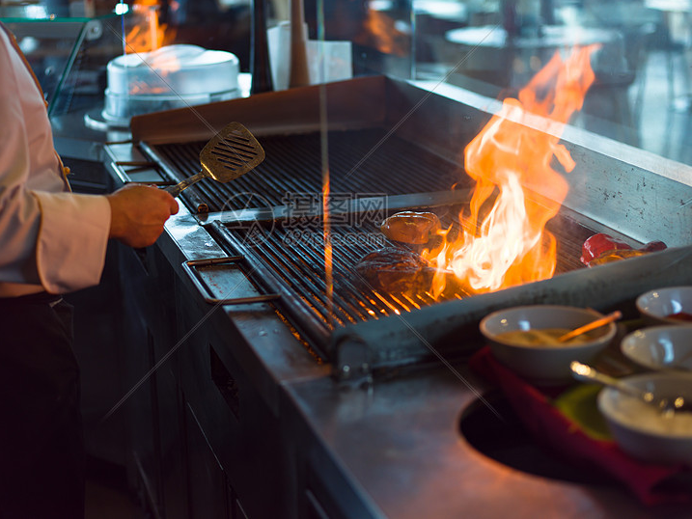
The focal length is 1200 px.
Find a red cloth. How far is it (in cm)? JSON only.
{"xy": [574, 435], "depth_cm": 126.9}
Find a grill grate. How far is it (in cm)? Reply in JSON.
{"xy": [347, 249], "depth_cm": 190.0}
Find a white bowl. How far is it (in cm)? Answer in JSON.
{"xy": [544, 354], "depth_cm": 135.1}
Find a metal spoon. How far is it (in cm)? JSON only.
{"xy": [590, 326], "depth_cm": 140.1}
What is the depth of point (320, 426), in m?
1.33
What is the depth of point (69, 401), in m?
1.75
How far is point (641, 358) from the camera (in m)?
1.37
